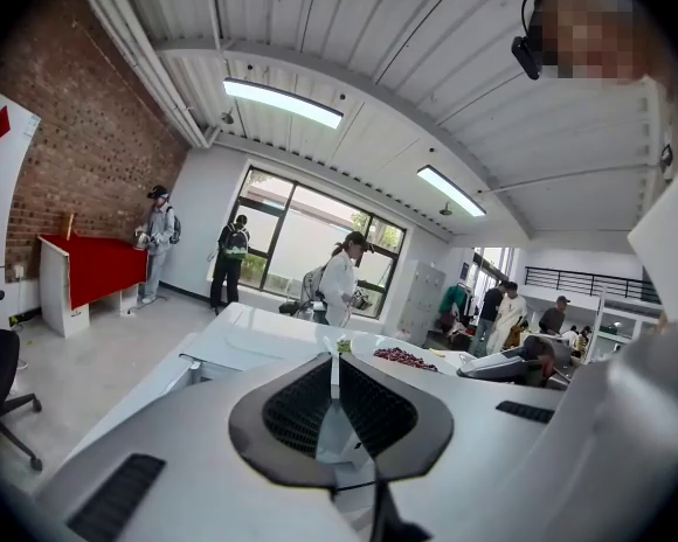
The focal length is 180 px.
<question>Give the range difference of the spot at [261, 174] relative to the spot at [286, 132]. In feet, please.</question>
<answer>about 2.6 feet</answer>
<question>the depth at the spot at [301, 208]? In feet, please.</question>
<answer>about 10.9 feet</answer>
<question>Depth of the spot at [386, 313] from the viewer? In feet, please.</question>
<answer>about 12.7 feet</answer>
<question>Tell me which of the spot at [225, 127] and the spot at [362, 325] sits nearer to the lens.</question>
<answer>the spot at [225, 127]</answer>
<question>What distance is the spot at [202, 131] from the camera at? In feet, please.</question>
<answer>about 6.9 feet</answer>
